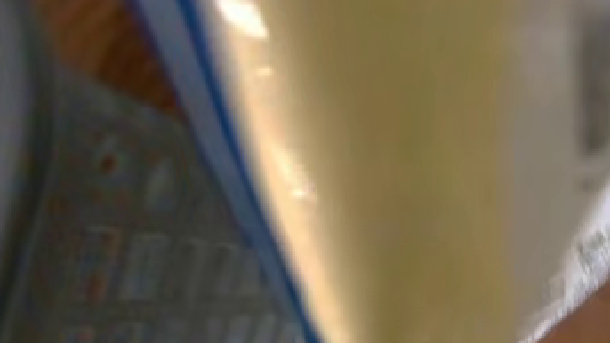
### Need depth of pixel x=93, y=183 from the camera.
19.5 cm

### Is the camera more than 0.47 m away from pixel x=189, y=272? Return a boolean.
false

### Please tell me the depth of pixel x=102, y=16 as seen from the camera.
58.8 cm

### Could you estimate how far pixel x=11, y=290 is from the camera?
17.0 cm

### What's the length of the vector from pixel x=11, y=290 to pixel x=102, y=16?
46.6 cm

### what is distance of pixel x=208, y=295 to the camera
26.8 cm

